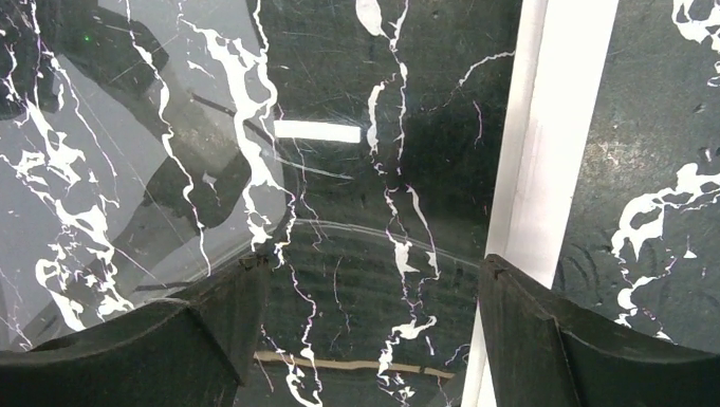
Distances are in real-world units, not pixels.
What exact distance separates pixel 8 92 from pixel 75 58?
0.042 m

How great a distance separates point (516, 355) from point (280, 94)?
0.410 ft

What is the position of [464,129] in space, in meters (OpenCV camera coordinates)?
(0.038, -0.027, 0.163)

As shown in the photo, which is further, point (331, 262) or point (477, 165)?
point (331, 262)

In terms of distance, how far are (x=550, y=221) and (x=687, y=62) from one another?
0.065 meters

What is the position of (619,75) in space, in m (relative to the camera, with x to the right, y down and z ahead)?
(0.084, -0.041, 0.142)

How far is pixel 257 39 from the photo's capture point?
0.558 feet

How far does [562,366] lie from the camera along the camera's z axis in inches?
2.98

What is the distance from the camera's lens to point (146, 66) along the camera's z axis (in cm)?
18.7

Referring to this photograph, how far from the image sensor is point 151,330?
8.5cm

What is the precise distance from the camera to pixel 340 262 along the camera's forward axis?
0.665 ft

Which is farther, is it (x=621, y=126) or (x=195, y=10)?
(x=195, y=10)

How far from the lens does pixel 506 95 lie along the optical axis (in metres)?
0.154

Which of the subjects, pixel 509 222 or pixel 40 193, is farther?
pixel 40 193

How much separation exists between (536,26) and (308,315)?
0.160m

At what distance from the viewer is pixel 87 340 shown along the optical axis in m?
0.080

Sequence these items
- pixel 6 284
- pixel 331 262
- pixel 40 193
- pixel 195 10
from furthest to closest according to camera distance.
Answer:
1. pixel 6 284
2. pixel 40 193
3. pixel 331 262
4. pixel 195 10

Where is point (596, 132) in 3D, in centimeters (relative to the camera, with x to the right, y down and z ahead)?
(8.1, -2.4, 15.2)

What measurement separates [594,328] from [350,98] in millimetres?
118

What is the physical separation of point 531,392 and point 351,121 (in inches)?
4.50

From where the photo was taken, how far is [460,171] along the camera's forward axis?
17.0cm

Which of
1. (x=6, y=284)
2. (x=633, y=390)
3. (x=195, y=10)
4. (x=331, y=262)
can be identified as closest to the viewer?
(x=633, y=390)

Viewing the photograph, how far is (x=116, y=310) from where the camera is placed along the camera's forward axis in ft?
0.839
